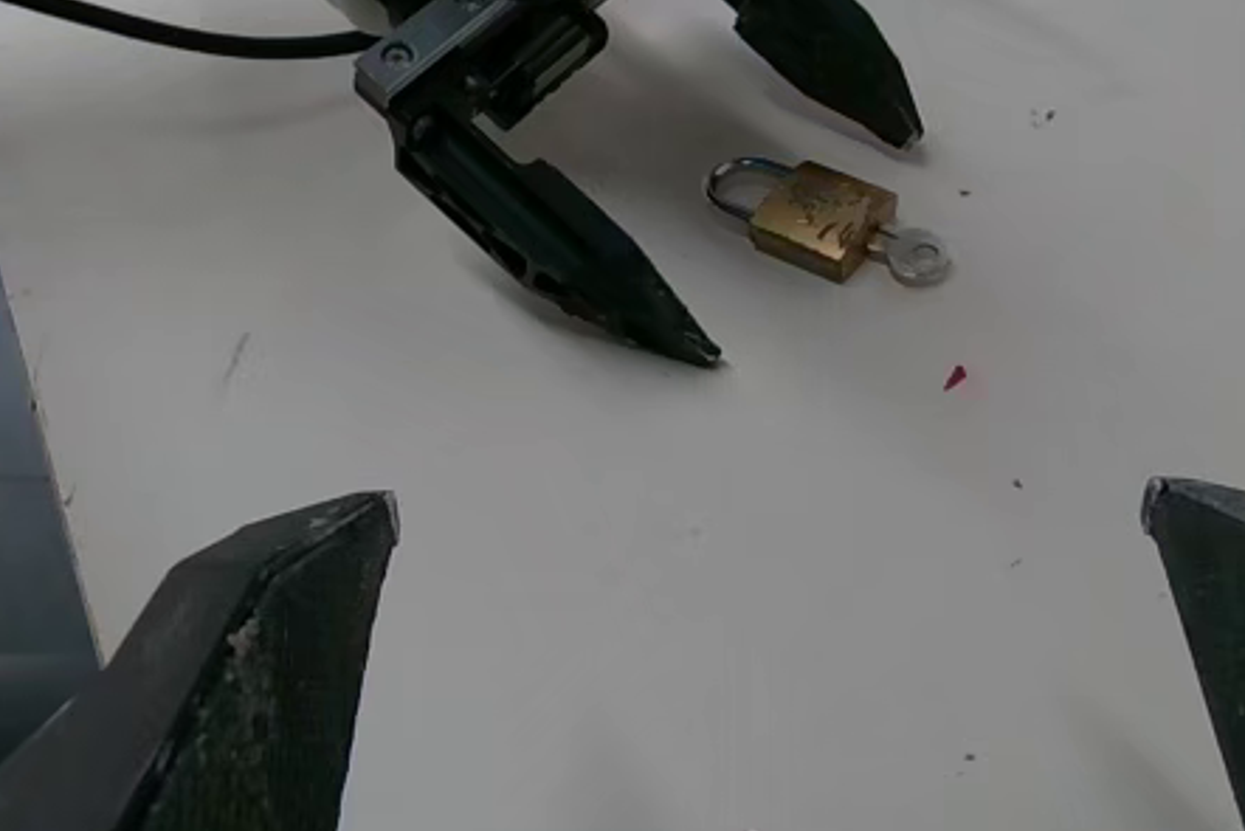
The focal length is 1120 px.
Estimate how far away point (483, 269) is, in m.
0.25
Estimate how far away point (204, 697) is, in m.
0.06
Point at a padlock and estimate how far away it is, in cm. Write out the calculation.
Position in the image: (821, 218)
Opposite edges: (711, 180), (946, 268)
Apparent span = √((946 − 711)² + (268 − 180)²) = 251 px
Actual span ≈ 5.8 cm
Depth = focal length × actual span / apparent span = 1120 × 5.8 / 251 = 25.9 cm
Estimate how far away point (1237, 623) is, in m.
0.09
